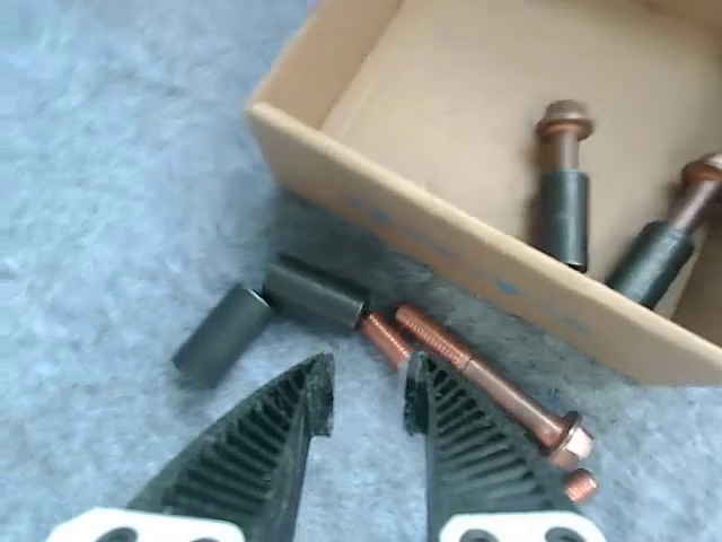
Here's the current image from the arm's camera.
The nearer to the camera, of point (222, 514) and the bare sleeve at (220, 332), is point (222, 514).
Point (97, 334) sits 18 centimeters from the camera.
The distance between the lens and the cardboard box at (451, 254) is 16 centimeters.
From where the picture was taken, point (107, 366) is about 18 centimeters away.
